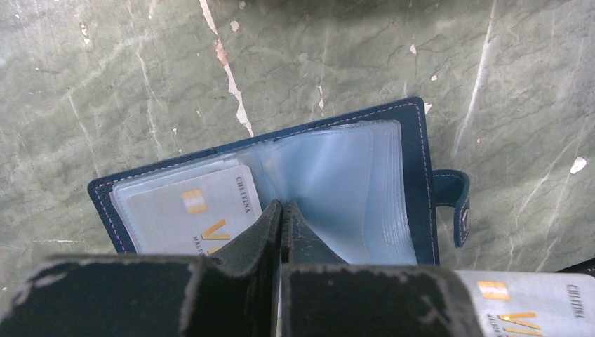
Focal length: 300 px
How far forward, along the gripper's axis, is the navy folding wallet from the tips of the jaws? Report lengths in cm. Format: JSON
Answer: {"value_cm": 1.5}
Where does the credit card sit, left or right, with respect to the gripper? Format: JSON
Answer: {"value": "left"}
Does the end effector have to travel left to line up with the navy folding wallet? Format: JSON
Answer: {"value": false}
